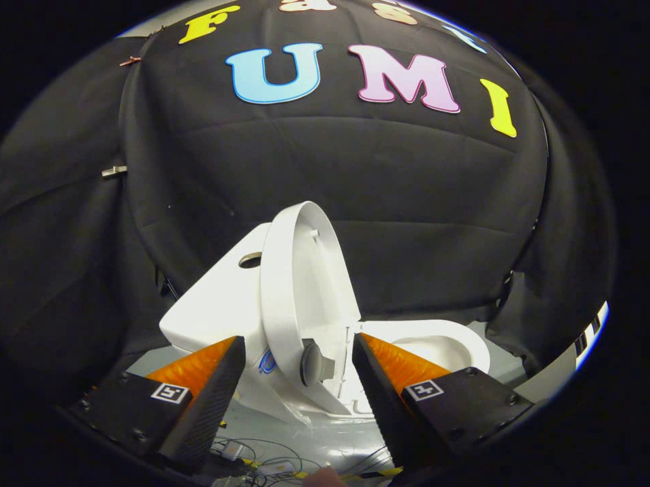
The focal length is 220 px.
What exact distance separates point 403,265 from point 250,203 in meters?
0.617

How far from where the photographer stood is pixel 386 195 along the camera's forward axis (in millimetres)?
669

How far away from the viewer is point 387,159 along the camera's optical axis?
0.604 meters

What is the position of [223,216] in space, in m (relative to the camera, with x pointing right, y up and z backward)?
(-0.365, 0.116, -0.721)

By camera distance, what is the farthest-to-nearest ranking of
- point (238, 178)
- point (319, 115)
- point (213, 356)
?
point (238, 178) > point (319, 115) > point (213, 356)

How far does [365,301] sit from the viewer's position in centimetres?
90.6

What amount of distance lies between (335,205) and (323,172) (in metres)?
0.128

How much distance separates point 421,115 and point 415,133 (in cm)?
8.2

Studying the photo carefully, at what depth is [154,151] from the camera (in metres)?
0.606

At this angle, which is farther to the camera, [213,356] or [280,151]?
[280,151]

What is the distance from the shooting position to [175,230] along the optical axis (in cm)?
78.6

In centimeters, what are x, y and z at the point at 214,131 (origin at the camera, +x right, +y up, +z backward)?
(-34.4, 42.1, -54.7)

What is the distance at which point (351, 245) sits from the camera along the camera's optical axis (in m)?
0.765

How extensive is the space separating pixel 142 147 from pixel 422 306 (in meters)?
1.485

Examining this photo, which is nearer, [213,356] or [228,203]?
[213,356]

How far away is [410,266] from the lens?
807mm

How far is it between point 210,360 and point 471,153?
87.0cm

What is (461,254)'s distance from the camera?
774 millimetres

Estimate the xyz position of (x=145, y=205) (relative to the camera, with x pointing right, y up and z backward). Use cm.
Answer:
(-74.1, 18.8, -67.0)

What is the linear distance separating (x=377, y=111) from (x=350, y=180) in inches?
10.70

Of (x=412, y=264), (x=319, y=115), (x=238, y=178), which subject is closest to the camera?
(x=319, y=115)

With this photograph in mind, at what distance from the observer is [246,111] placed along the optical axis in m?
0.515
